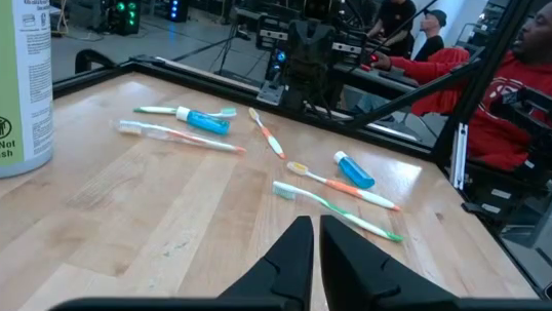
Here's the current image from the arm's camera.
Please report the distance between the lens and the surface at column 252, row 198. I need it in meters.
0.432 meters
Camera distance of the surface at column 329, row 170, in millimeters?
574 millimeters
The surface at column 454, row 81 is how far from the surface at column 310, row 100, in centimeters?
30.7 centimeters
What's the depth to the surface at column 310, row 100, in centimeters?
76.1 centimeters
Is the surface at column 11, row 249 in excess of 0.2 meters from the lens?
yep
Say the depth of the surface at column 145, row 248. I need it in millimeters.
310 millimeters
